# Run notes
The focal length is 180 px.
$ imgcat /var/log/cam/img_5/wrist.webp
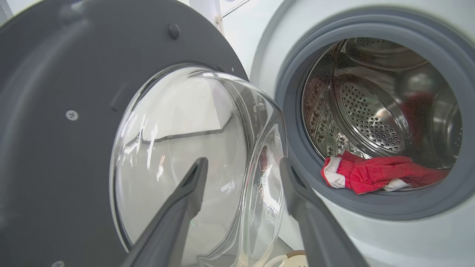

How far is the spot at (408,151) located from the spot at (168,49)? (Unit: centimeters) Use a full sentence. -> The distance separating the spot at (408,151) and the spot at (168,49) is roughly 68.4 cm.
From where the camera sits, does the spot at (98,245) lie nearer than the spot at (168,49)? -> yes
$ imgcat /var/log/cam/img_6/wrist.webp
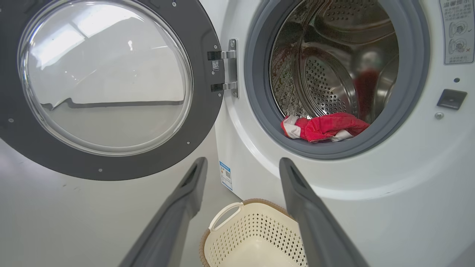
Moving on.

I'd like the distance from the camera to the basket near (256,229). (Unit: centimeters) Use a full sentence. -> Looking through the camera, the basket near (256,229) is about 50.5 cm away.
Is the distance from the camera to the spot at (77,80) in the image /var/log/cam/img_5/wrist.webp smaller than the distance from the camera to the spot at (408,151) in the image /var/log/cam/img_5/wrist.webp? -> yes
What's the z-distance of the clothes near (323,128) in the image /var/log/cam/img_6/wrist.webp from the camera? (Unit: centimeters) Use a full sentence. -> Looking through the camera, the clothes near (323,128) in the image /var/log/cam/img_6/wrist.webp is about 39.7 cm away.
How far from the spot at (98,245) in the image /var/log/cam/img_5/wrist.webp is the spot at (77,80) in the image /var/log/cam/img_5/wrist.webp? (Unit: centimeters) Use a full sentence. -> As the crow flies, the spot at (77,80) in the image /var/log/cam/img_5/wrist.webp to the spot at (98,245) in the image /var/log/cam/img_5/wrist.webp is 12.3 cm.
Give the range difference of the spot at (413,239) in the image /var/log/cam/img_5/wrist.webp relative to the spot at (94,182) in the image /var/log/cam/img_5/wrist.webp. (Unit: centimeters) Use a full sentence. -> The depth offset of the spot at (413,239) in the image /var/log/cam/img_5/wrist.webp relative to the spot at (94,182) in the image /var/log/cam/img_5/wrist.webp is 13.3 cm.
